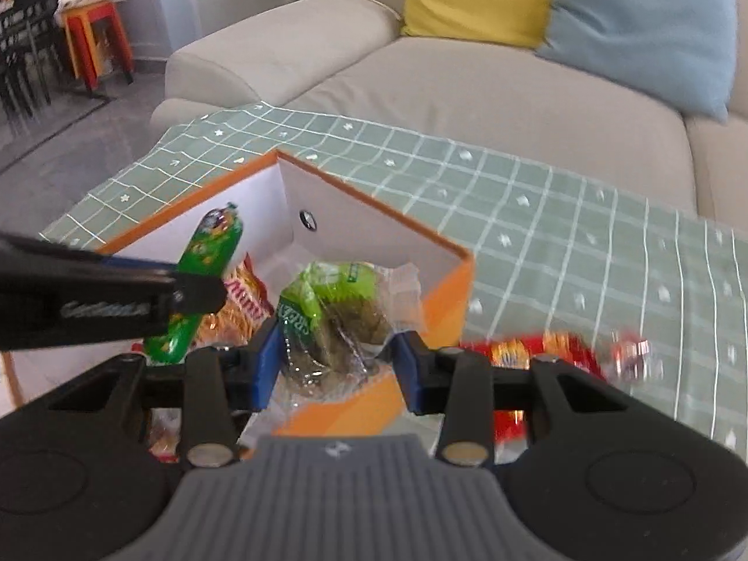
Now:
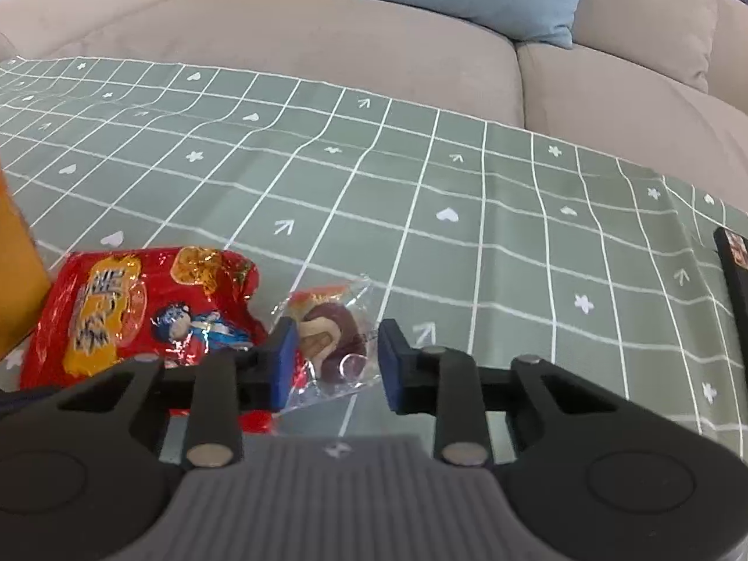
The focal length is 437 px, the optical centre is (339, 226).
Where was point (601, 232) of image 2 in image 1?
[745, 304]
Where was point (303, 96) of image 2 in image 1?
[556, 183]
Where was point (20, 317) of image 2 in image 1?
hidden
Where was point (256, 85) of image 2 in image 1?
[518, 169]
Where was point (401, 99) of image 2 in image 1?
[621, 188]
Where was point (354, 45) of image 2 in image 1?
[576, 129]
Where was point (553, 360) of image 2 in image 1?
[716, 386]
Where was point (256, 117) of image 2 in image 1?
[529, 202]
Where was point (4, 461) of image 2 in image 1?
on the gripper
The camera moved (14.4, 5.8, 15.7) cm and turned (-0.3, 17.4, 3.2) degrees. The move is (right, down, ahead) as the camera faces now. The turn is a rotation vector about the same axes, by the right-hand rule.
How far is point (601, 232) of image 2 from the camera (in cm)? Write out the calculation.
Match in image 1: (745, 304)
Lens distortion: too large to triangulate
Depth ≈ 28.0 cm
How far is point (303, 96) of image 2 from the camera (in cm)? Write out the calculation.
Match in image 1: (556, 183)
Lens distortion: too large to triangulate
Depth ≈ 41.2 cm
